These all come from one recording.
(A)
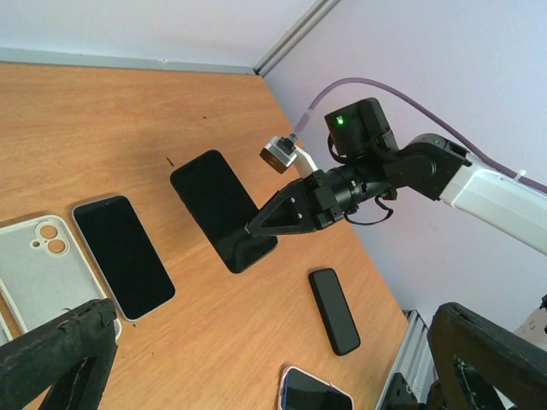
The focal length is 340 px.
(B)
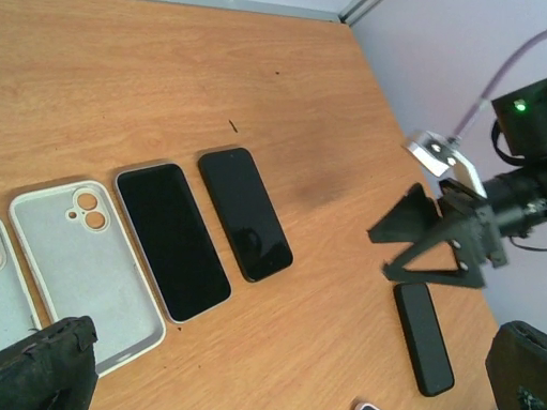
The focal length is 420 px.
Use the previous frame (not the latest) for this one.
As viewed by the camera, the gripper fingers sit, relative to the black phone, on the right.
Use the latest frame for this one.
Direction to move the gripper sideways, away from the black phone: right.
